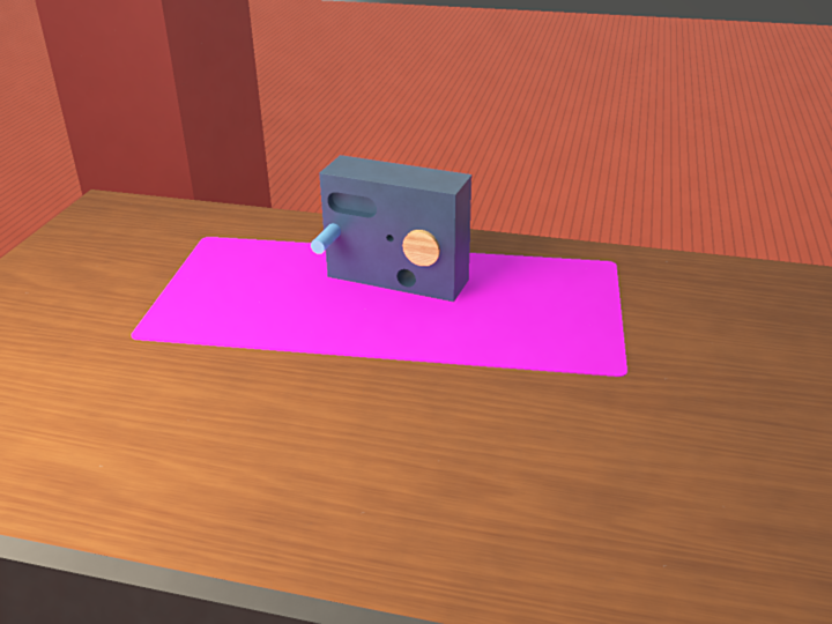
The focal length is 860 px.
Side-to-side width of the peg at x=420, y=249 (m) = 0.05 metres
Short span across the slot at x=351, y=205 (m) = 0.03 metres
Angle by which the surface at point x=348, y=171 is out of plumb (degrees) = 89 degrees
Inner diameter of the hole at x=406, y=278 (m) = 0.03 metres
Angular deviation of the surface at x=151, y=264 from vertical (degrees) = 90 degrees
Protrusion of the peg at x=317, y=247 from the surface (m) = 0.05 metres
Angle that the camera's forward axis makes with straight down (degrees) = 57 degrees
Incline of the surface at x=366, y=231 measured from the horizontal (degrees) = 90 degrees
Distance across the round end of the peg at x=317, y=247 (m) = 0.02 metres
